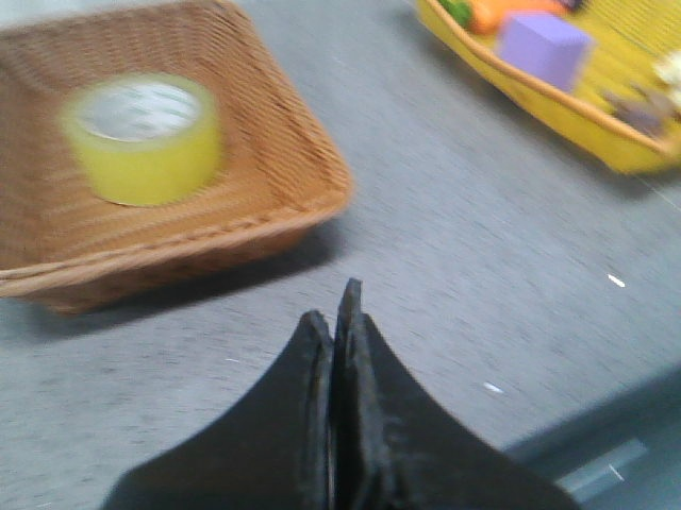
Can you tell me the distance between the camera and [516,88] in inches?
19.07

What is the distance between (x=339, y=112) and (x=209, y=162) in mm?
169

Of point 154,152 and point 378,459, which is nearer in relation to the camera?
point 378,459

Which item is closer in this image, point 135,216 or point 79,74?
point 135,216

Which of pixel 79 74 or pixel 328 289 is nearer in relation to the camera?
pixel 328 289

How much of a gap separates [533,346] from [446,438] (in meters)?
0.29

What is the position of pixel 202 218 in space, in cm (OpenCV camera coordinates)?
(-10.5, -1.0, 39.4)

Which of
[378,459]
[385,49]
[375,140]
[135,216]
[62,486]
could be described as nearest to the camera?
[378,459]

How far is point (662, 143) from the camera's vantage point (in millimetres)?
373

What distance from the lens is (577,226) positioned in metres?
0.41

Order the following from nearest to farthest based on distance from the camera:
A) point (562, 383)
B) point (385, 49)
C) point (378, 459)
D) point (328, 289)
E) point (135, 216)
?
point (378, 459) < point (562, 383) < point (328, 289) < point (135, 216) < point (385, 49)

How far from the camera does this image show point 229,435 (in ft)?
0.22

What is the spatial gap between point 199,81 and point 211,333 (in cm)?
30.1

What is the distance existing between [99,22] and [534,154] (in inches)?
16.97

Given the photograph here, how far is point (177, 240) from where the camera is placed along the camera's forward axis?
30.0 centimetres

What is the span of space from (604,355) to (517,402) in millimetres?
71

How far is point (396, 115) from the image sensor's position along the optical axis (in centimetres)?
52.6

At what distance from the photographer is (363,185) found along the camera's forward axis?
0.45 meters

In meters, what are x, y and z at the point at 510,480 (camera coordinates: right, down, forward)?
(0.019, 0.028, 0.058)

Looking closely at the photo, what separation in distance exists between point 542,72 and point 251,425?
50.5 centimetres

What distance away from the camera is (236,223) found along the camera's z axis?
0.31 meters

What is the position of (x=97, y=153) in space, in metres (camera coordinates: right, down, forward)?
(-0.173, -0.055, 0.371)

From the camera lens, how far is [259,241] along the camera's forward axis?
33.5 centimetres
